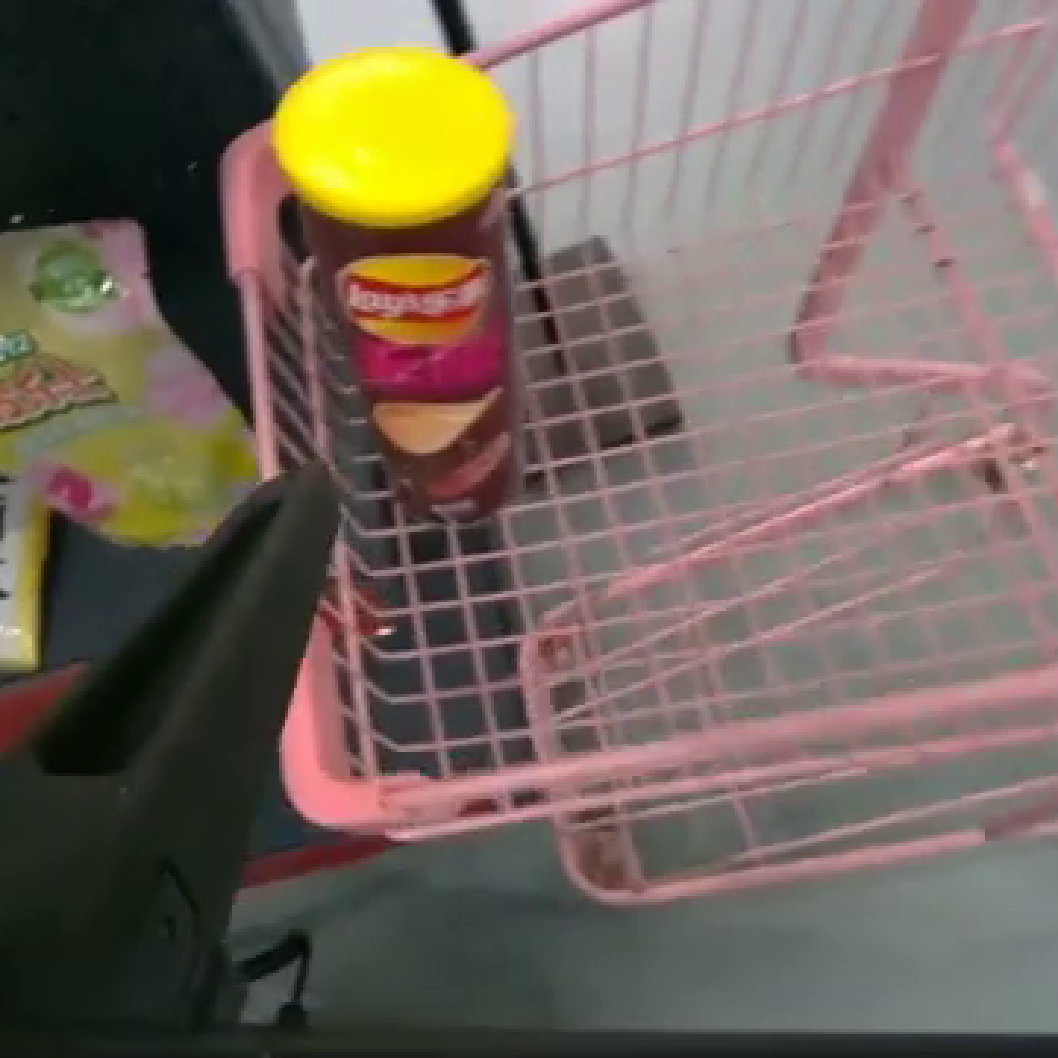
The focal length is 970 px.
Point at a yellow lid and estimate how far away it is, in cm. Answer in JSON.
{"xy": [392, 121], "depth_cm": 29.2}
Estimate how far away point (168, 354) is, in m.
0.474
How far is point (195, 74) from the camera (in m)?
0.576
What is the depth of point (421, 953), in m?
0.947
